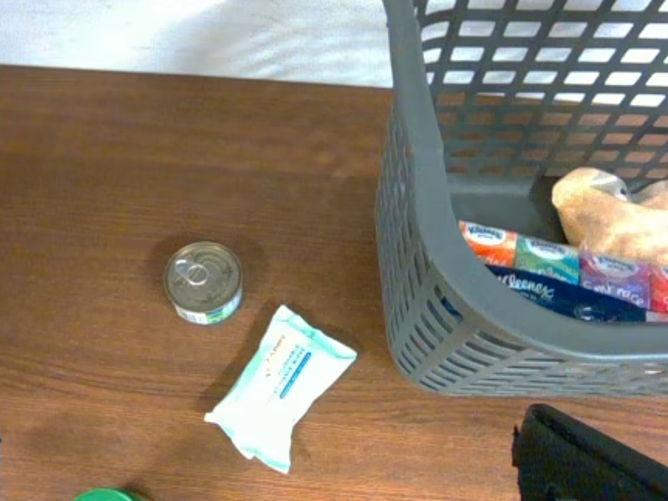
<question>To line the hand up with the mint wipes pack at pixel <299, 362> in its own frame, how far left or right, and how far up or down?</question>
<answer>Right 0.9 in and down 8.3 in</answer>
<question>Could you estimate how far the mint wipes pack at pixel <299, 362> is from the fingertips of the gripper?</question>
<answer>14.2 in</answer>
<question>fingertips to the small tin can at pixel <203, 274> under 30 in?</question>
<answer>Yes</answer>
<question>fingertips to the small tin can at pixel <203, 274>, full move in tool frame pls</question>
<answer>Left 2.7 in, down 6.1 in and forward 14.1 in</answer>
